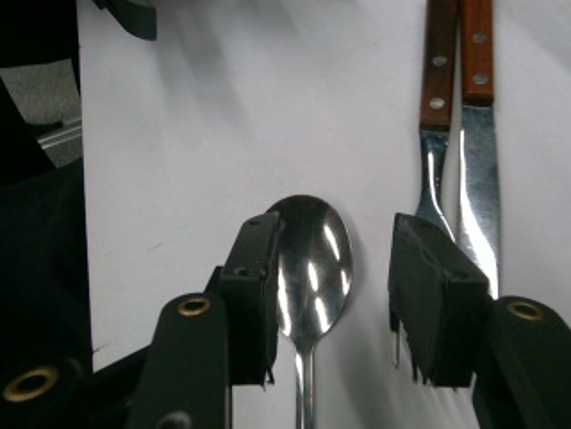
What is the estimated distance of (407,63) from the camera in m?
0.193

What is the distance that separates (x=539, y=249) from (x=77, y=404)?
0.145 m

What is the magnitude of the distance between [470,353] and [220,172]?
13.6 centimetres

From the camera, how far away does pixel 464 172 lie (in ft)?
0.498

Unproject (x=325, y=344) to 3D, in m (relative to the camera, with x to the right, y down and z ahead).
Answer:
(0.014, 0.045, 0.134)

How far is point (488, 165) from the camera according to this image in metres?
0.150

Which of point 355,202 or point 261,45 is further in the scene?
point 261,45

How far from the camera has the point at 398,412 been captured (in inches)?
4.70

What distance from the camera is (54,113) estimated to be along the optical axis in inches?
47.48

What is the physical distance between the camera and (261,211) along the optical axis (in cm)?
16.6

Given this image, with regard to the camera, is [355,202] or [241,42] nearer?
[355,202]

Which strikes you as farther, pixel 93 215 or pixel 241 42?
pixel 241 42

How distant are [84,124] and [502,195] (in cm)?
21.1

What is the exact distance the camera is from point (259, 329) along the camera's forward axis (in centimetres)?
7.3

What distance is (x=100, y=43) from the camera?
252 mm

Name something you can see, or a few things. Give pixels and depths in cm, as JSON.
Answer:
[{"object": "shiny steel spoon", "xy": [313, 263], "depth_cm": 12.5}, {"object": "white table", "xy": [206, 115], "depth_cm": 20.2}, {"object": "wooden-handled fork", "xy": [436, 134], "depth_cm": 16.0}]

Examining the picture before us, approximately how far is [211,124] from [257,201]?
56mm

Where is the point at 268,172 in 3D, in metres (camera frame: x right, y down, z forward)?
(-0.008, -0.019, 0.176)
